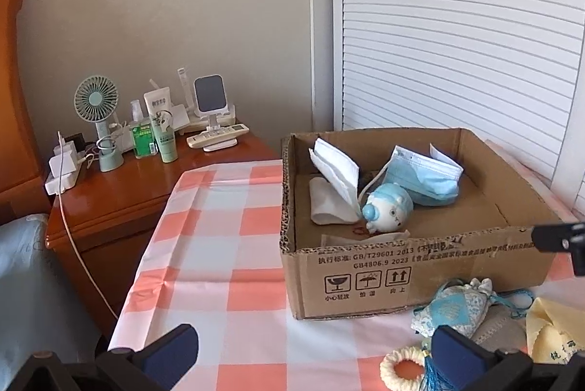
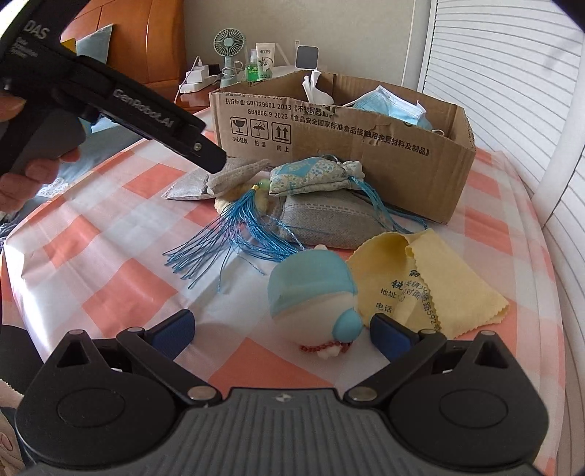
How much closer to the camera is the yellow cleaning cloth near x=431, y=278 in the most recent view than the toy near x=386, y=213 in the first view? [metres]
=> 0.200
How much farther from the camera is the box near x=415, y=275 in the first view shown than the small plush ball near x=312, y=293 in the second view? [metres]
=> 0.169
